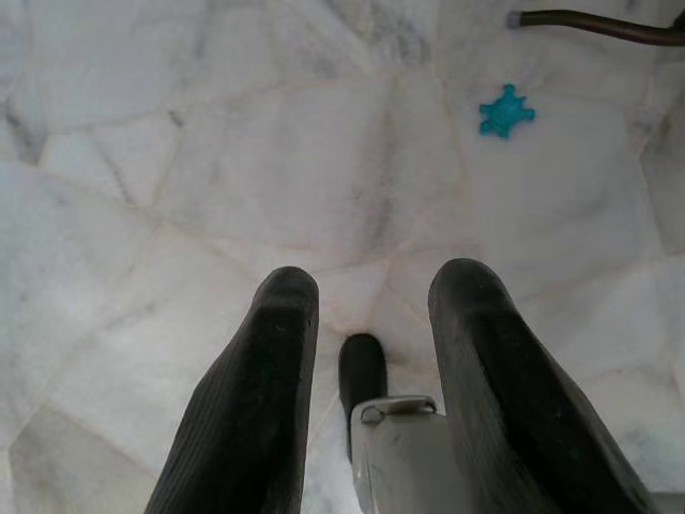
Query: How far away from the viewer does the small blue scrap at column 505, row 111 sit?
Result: Its depth is about 0.683 meters.
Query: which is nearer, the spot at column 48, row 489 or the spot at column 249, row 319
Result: Looks like the spot at column 249, row 319.
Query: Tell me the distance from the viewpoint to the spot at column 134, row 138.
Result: That's 0.679 meters.
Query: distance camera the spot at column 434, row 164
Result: Maybe 0.676 meters.
